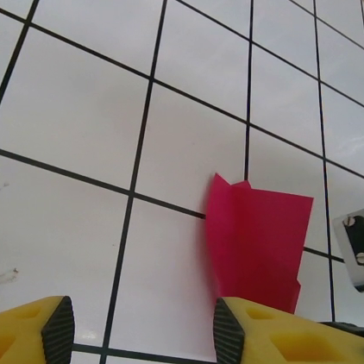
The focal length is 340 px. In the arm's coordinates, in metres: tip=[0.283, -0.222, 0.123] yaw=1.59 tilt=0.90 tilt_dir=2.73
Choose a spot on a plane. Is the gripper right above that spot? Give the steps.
Plane: at (257, 238)
Spot straight below the gripper: (47, 309)
Error right in the picture: about 0.144 m
Error up in the picture: about 0.048 m
Picture right, in the arm's axes = (cos(yaw), sin(yaw)) = (cos(1.59), sin(1.59)) = (-0.019, 1.000)
Picture up, in the arm's axes = (-sin(yaw), cos(yaw)) = (-1.000, -0.019)
Move = error right * picture right + error up * picture up = 0.144 * (-0.019, 1.000) + 0.048 * (-1.000, -0.019) = (-0.051, 0.143) m
Goal = tip + move = (0.283, -0.222) + (-0.051, 0.143) = (0.232, -0.079) m
Length of the move = sqrt((-0.051)^2 + 0.143^2) = 0.152 m
Lined up (within 0.02 m)? 0.152 >= 0.02, so no
